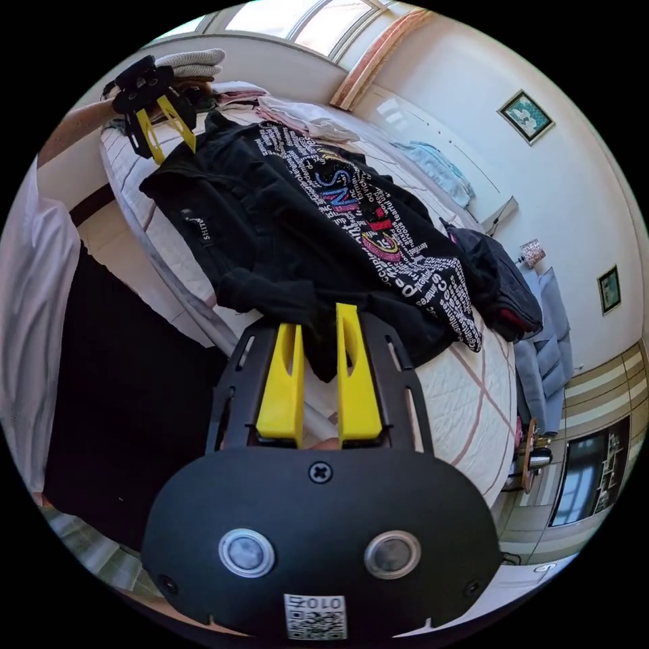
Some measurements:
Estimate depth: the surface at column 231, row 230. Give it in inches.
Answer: 7.2 inches.
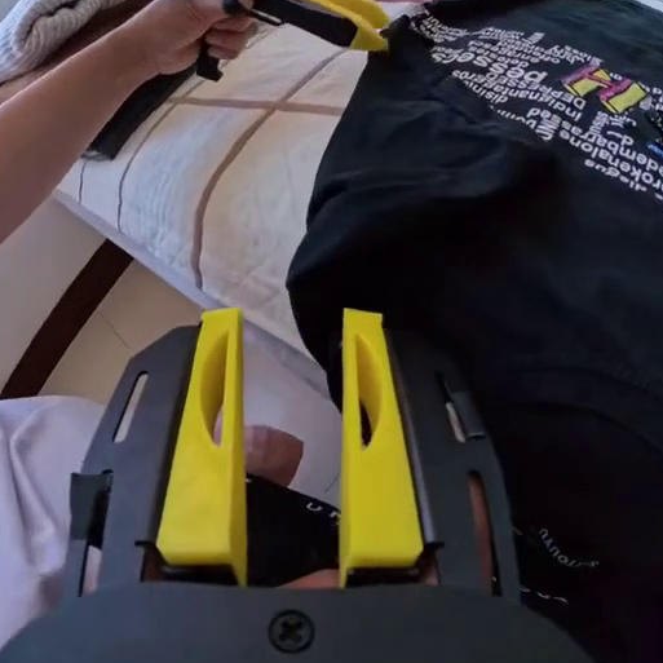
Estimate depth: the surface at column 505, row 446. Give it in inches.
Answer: 6.5 inches.
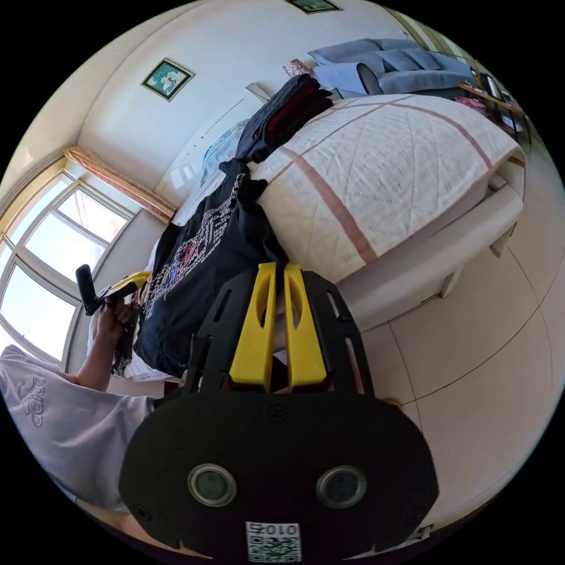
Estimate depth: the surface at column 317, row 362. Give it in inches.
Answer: 2.5 inches.
